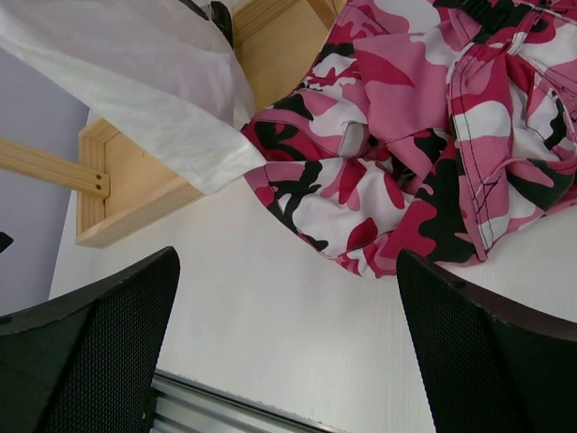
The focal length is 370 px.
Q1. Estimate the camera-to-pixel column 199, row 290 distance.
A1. 52.5 cm

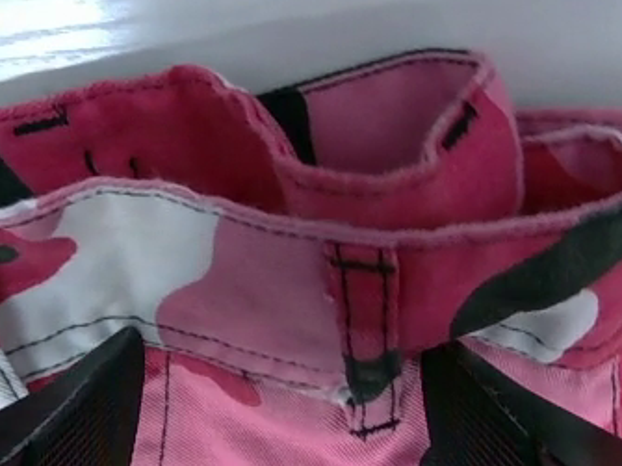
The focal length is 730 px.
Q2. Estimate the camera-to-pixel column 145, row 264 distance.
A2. 13.2 cm

